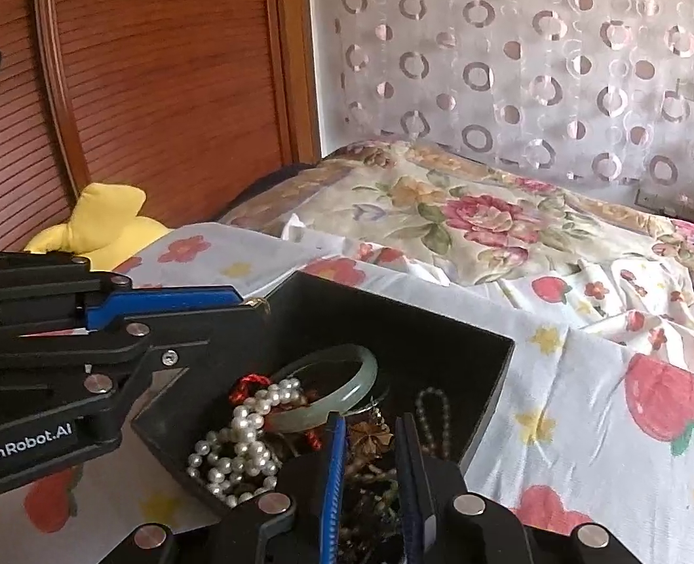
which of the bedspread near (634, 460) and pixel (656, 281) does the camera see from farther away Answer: Pixel (656, 281).
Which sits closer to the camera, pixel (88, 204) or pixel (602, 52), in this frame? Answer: Pixel (88, 204).
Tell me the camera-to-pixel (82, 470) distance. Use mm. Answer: 189 mm.
